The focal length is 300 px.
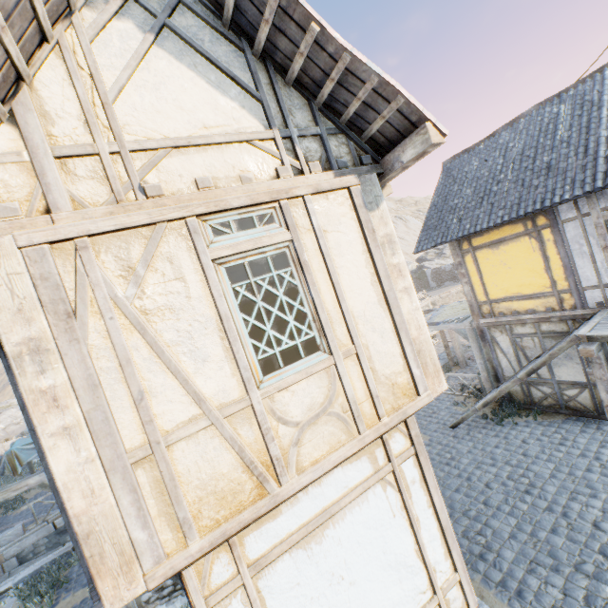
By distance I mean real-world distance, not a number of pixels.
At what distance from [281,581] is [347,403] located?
6.15 feet

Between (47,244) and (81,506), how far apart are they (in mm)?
2051

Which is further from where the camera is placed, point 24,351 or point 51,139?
point 51,139

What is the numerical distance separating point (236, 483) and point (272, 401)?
0.79 meters

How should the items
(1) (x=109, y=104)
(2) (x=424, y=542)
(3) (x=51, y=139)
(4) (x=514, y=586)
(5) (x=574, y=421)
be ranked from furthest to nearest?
(5) (x=574, y=421) > (4) (x=514, y=586) > (2) (x=424, y=542) > (1) (x=109, y=104) > (3) (x=51, y=139)

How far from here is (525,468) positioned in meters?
7.43

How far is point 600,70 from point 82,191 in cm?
1256

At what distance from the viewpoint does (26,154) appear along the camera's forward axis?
2.52 metres

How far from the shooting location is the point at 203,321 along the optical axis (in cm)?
286

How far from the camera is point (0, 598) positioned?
9.41m

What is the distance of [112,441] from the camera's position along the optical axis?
95.7 inches

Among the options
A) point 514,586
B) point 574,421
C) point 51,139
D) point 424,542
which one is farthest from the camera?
point 574,421

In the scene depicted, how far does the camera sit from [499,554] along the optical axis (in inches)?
225

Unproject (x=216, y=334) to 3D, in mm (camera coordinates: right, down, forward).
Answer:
(-837, 294, 2895)

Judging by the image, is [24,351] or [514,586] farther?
[514,586]

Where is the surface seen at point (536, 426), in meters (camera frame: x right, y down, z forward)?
(6.71, 3.53, 8.78)

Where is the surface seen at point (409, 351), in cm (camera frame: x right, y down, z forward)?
(133, 59, 382)

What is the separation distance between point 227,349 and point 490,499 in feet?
24.8

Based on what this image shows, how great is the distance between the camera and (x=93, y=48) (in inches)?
111

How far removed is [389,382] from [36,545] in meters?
18.0

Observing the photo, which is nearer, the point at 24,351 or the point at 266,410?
the point at 24,351

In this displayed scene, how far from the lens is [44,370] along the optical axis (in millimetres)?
2332

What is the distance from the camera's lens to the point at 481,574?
18.0 feet
